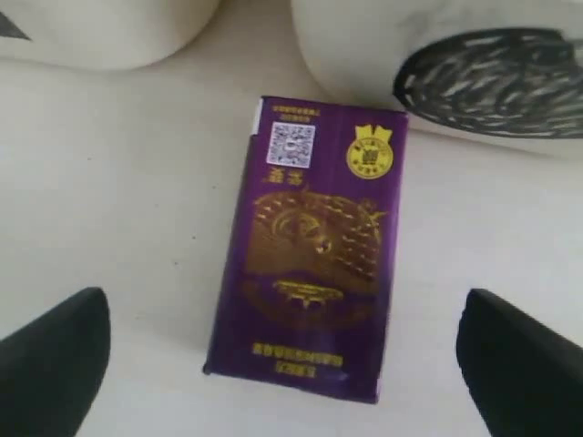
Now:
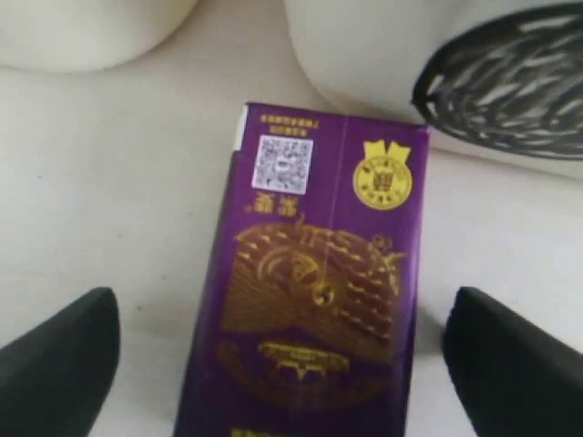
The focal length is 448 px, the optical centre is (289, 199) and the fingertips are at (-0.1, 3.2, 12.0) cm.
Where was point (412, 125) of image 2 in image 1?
[394, 111]
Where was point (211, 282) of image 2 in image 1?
[236, 237]
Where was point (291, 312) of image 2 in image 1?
[299, 258]
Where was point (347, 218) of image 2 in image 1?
[342, 186]
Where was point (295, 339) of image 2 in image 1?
[302, 278]
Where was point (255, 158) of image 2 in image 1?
[269, 140]
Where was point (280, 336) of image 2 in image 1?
[290, 276]
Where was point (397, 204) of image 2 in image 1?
[381, 174]
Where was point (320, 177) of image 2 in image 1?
[320, 155]
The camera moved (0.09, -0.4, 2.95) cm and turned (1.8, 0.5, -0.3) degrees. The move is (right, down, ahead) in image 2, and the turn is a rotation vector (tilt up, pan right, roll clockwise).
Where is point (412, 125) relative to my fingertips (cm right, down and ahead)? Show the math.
In image 1: (394, 111)
Lens distortion: small
Without the rotation = (394, 111) rotated by (-1.8, -0.5, 0.3) degrees = (390, 126)
Parallax in x = 390 - 412 = -22 px
Pixels from centre = 390 - 289 = 101 px
Depth = (focal length * move right - pixels from centre * move ahead) / parallax = (448 * 0.09 - 101 * 2.95) / (-22) = (40.32 - 297.95) / (-22) = -257.63 / (-22) = 11.7 cm
Right of the camera = (x - centre x) * depth / focal length = (412 - 289) * 11.7 / 448 = 3.2 cm
Down from the camera = (y - centre y) * depth / focal length = (125 - 199) * 11.7 / 448 = -1.9 cm
Offset = (right, down, depth) - fingertips = (3.2, -1.9, 11.7) - (-0.1, 3.2, 12.0) = (3.3, -5.1, -0.3) cm
Between the fingers? no
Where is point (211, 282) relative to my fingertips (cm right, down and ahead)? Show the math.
In image 1: (236, 237)
Lens distortion: small
Without the rotation = (236, 237) rotated by (-1.8, -0.5, 0.3) degrees = (232, 251)
Parallax in y = 251 - 282 = -31 px
Pixels from centre = 251 - 199 = 52 px
Depth = (focal length * move down - pixels from centre * move ahead) / parallax = (448 * (-0.4) - 52 * 2.95) / (-31) = (-179.2 - 153.4) / (-31) = -332.6 / (-31) = 10.7 cm
Right of the camera = (x - centre x) * depth / focal length = (211 - 289) * 10.7 / 448 = -1.9 cm
Down from the camera = (y - centre y) * depth / focal length = (282 - 199) * 10.7 / 448 = 2.0 cm
Offset = (right, down, depth) - fingertips = (-1.9, 2.0, 10.7) - (-0.1, 3.2, 12.0) = (-1.8, -1.2, -1.3) cm
Between the fingers? maybe
